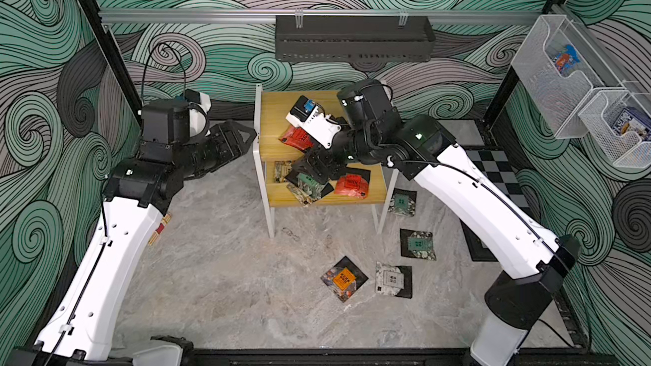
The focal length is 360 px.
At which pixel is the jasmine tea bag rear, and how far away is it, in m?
(413, 243), 0.947 m
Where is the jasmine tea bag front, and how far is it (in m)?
(403, 202), 1.022 m
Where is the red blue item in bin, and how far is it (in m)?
(570, 58), 0.843 m
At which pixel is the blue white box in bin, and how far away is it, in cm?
(637, 122), 66.7 cm
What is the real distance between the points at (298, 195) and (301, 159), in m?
0.242
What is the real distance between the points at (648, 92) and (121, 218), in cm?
95.3
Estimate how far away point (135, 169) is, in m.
0.485
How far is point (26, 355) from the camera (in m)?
0.373
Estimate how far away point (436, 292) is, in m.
0.869
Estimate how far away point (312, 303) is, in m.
0.854
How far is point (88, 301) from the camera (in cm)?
40.2
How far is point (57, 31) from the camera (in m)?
0.845
